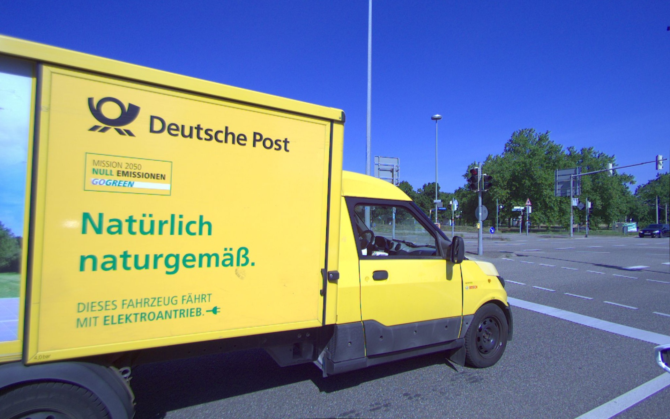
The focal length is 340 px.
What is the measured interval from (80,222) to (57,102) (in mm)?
580

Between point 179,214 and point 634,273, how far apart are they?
11.3 metres

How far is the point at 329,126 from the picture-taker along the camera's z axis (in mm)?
2418

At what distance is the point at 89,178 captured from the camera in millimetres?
1773

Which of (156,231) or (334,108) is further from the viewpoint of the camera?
(334,108)

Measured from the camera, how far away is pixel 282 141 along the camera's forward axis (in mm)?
2263

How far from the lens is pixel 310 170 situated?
2.38m

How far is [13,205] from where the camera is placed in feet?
5.40

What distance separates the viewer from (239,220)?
2151 millimetres

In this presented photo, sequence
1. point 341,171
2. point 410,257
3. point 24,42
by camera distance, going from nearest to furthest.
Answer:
point 24,42, point 341,171, point 410,257

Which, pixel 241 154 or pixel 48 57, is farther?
pixel 241 154

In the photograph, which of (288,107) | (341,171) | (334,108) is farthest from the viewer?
(341,171)

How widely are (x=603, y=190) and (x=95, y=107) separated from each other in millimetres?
71175

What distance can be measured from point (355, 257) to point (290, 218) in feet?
6.40

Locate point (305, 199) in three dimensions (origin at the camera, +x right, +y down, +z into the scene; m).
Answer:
(-0.22, -0.09, 2.37)

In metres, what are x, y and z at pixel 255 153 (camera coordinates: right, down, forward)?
(-0.53, -0.36, 2.21)

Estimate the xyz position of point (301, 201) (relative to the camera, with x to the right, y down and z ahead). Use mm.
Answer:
(-248, -65, 2358)

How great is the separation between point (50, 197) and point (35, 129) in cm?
32

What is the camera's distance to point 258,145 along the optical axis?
219cm

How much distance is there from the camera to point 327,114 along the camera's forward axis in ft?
7.83

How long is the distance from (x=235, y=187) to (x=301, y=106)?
2.21 ft

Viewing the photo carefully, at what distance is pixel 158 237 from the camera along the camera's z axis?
1932 mm

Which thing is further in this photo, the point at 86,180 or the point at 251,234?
the point at 251,234
